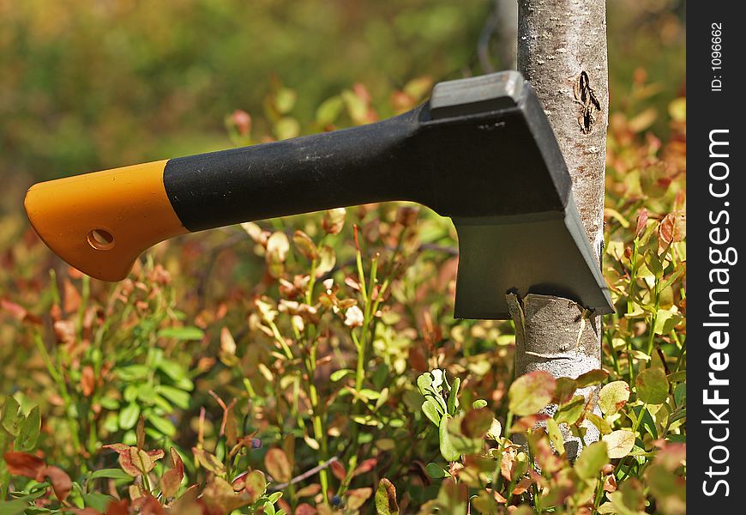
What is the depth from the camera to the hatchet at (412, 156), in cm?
99.8
